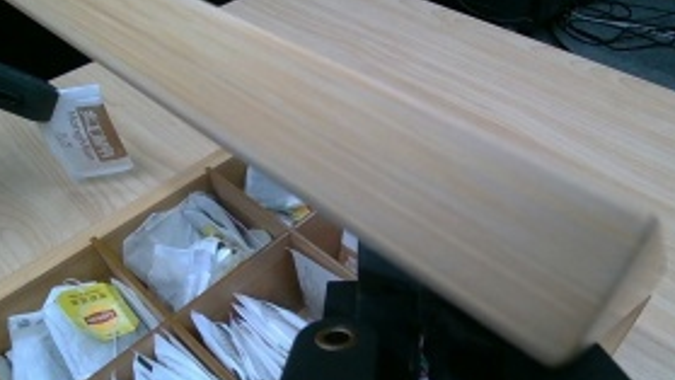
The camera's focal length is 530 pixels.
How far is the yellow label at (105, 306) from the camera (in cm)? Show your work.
Actual size ≈ 2.2 cm
Edges: (80, 325), (119, 296)
Size in pixels = √((119 - 80)² + (325 - 296)²) = 49 px
Distance from the camera = focal length · actual size / size in pixels = 530 · 2.2 / 49 = 23.8 cm
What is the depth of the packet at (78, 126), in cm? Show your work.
Actual size ≈ 6.9 cm
Edges: (62, 90), (100, 176)
Size in pixels = √((100 - 62)² + (176 - 90)²) = 94 px
Distance from the camera = focal length · actual size / size in pixels = 530 · 6.9 / 94 = 38.9 cm
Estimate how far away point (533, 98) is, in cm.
45.9
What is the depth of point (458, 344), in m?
0.073
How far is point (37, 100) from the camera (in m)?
0.343
